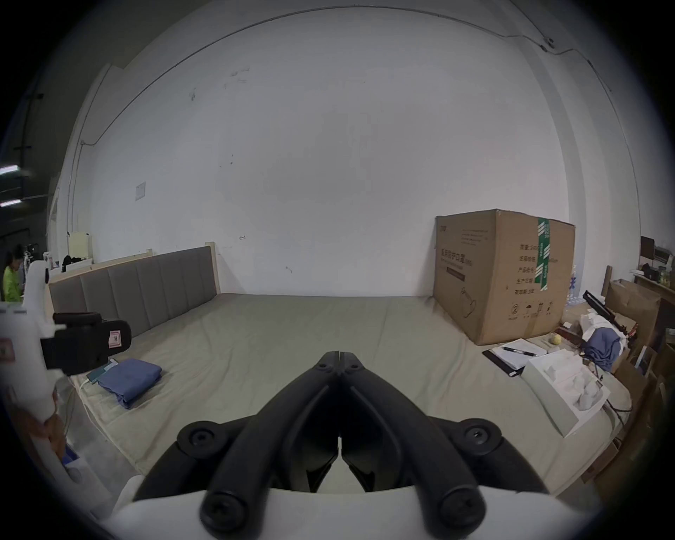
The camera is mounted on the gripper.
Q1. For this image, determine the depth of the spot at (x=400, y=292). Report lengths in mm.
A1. 1204

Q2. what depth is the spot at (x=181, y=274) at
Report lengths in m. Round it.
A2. 0.95

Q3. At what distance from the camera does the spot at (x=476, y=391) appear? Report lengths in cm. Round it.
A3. 39

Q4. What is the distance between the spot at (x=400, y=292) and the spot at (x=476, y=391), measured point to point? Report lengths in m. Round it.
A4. 0.84

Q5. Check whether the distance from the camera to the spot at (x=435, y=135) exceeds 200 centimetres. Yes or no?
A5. No.

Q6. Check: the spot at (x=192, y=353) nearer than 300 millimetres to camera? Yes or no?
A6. No.

